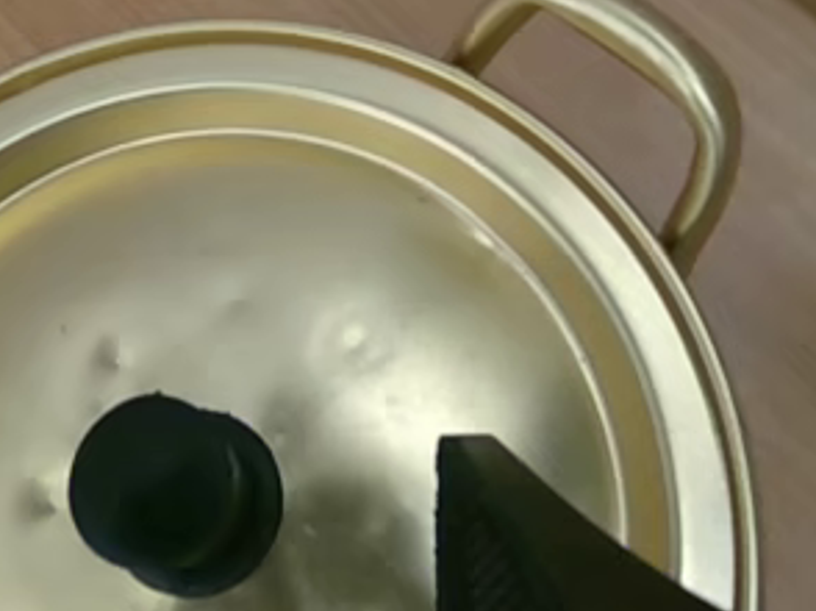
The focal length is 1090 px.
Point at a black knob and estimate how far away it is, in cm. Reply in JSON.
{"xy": [179, 492], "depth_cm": 14.9}
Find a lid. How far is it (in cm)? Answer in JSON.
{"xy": [353, 326], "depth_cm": 18.0}
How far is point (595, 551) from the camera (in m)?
0.09
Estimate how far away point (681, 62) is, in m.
0.17
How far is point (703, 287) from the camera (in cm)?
24.9
